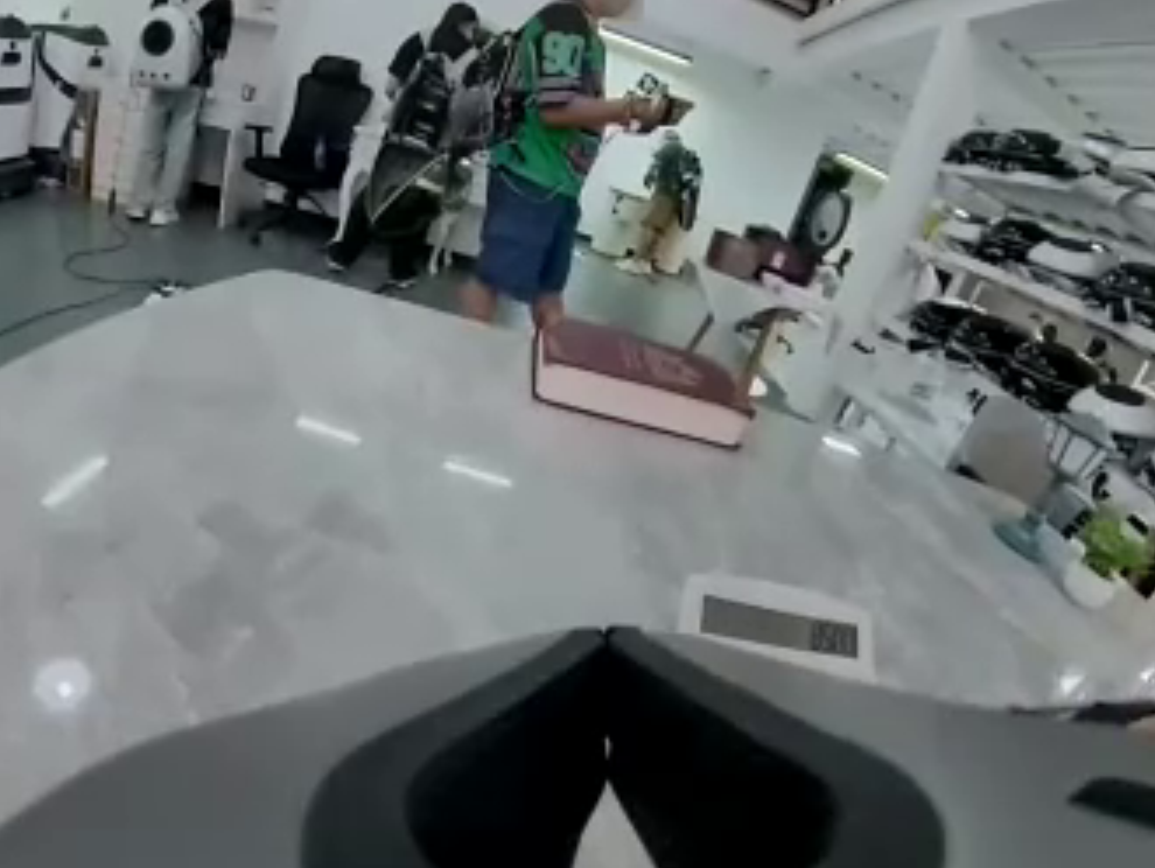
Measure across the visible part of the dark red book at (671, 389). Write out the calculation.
Actual size ≈ 22.7 cm
Endpoints: (532, 353), (752, 410)
Apparent size = √((752 - 532)² + (410 - 353)²) = 227 px
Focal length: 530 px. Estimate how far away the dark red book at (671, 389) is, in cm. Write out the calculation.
Depth = focal length · actual size / apparent size = 530 · 22.7 / 227 = 53.0 cm
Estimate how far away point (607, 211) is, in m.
5.34
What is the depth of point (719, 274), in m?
1.98
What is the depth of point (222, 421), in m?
0.31
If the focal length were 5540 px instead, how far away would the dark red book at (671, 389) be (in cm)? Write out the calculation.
Depth = focal length · actual size / apparent size = 5540 · 22.7 / 227 = 554.0 cm
